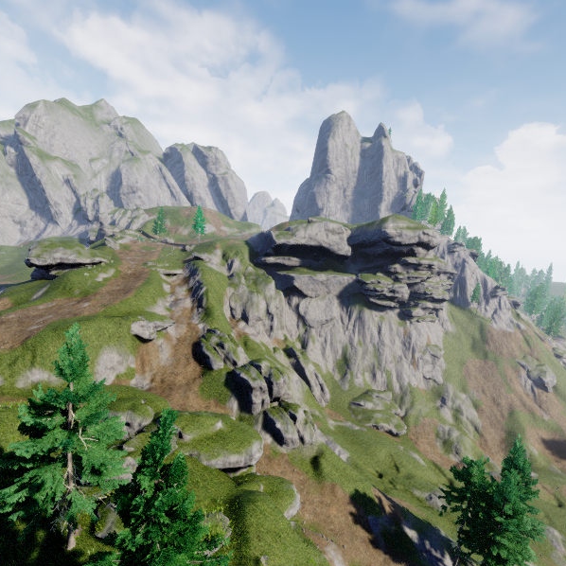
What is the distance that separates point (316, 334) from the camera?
72.2m

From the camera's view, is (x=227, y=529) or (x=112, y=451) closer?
(x=112, y=451)

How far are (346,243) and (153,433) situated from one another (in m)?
71.4

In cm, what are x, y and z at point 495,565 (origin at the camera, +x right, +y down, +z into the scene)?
(1797, 2389, 2482)

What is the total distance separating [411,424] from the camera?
6233 centimetres

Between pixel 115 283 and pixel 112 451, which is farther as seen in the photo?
pixel 115 283

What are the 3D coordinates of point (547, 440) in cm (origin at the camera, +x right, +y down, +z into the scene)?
(5699, 3399, 6350)

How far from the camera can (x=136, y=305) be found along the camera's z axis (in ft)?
160

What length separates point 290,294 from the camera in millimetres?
75437

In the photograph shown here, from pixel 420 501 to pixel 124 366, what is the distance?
44.8m

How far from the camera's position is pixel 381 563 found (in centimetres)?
2797

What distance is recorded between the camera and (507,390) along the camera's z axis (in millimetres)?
71871

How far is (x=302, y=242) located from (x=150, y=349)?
44.1m

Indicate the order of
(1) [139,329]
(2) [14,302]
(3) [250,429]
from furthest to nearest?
1. (2) [14,302]
2. (1) [139,329]
3. (3) [250,429]

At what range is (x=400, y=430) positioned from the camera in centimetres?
5820

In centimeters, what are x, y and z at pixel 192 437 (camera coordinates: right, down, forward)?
(-774, 1334, 2598)

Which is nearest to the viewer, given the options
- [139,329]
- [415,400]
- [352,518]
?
[352,518]

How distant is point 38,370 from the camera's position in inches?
1381

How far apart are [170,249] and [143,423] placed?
5795 cm

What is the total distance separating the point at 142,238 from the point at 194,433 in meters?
66.0

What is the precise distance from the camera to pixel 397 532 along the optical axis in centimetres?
3124

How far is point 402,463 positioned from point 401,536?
803 inches

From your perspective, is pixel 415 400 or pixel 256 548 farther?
pixel 415 400
